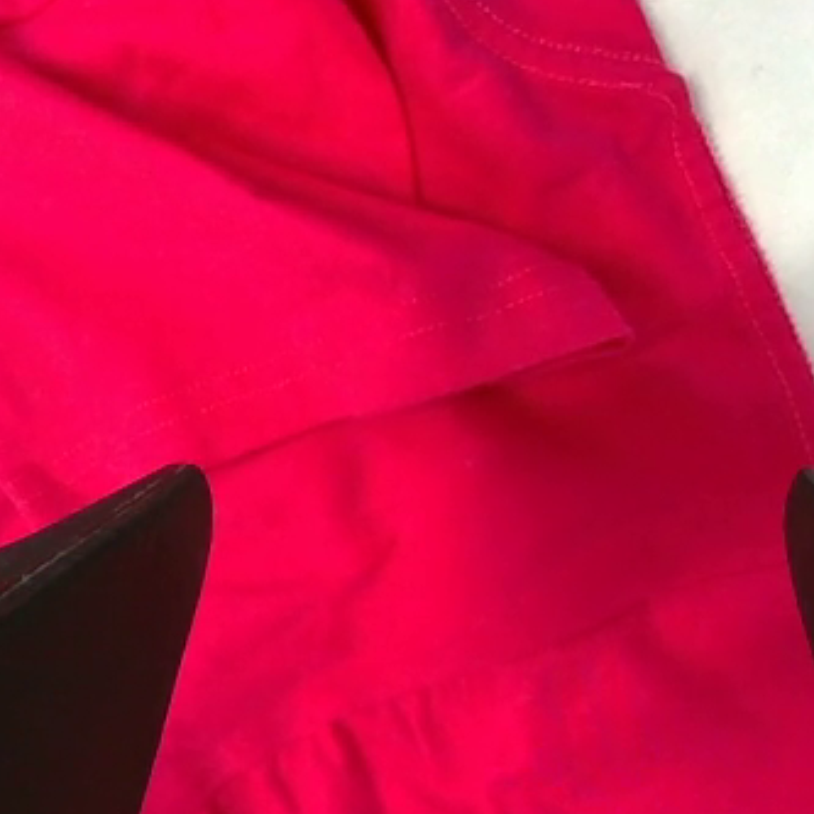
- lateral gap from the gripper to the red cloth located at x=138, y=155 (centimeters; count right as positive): -8.4
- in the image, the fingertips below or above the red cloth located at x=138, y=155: below
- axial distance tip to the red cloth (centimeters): 10.3
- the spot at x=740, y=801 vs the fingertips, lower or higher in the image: lower
